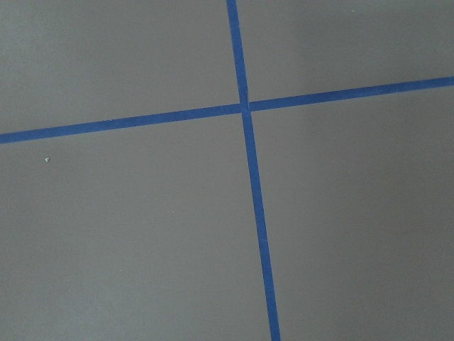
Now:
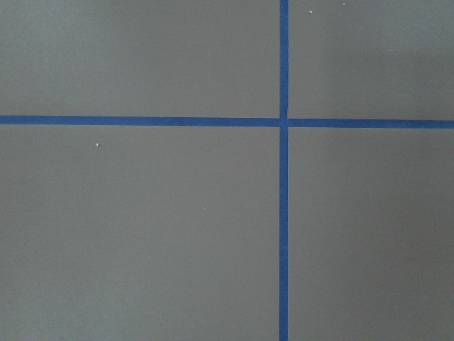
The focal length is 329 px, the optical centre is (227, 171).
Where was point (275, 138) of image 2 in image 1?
[238, 126]
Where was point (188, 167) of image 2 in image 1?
[148, 170]
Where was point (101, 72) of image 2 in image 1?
[38, 80]
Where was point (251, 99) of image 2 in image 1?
[206, 87]
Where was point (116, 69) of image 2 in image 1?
[53, 73]
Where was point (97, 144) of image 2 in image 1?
[46, 159]
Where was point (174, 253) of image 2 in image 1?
[147, 263]
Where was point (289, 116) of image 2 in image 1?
[250, 100]
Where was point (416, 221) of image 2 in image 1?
[400, 193]
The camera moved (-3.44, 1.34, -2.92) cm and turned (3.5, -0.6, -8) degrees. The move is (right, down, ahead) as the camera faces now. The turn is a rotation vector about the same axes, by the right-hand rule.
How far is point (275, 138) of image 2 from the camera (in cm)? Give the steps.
Same point in image 1: (238, 126)
Lens distortion: small
Without the rotation = (238, 126) rotated by (-3.5, 0.6, 8) degrees = (246, 148)
Parallax in x = 246 - 275 = -29 px
Pixels from centre = 246 - 227 = 19 px
Depth = (focal length · move right - pixels from centre · move ahead) / parallax = (329 · (-3.44) - 19 · (-2.92)) / (-29) = (-1131.76 - (-55.48)) / (-29) = -1076.28 / (-29) = 37.1 cm
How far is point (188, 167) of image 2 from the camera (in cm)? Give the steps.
Same point in image 1: (148, 170)
Lens distortion: small
Without the rotation = (148, 170) rotated by (-3.5, 0.6, 8) degrees = (151, 179)
Parallax in x = 151 - 188 = -37 px
Pixels from centre = 151 - 227 = -76 px
Depth = (focal length · move right - pixels from centre · move ahead) / parallax = (329 · (-3.44) - (-76) · (-2.92)) / (-37) = (-1131.76 - 221.92) / (-37) = -1353.68 / (-37) = 36.6 cm
